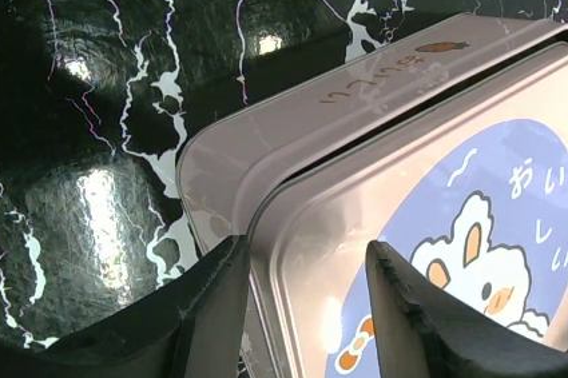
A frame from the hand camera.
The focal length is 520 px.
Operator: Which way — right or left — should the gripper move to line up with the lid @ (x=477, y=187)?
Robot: Right
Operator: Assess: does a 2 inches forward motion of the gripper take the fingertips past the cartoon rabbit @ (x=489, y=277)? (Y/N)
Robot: Y
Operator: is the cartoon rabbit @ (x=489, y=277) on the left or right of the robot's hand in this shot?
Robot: Right
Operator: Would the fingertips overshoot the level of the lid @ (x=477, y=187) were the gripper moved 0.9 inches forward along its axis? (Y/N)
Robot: N
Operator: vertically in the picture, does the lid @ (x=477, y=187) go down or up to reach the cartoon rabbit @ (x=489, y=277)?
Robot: Down
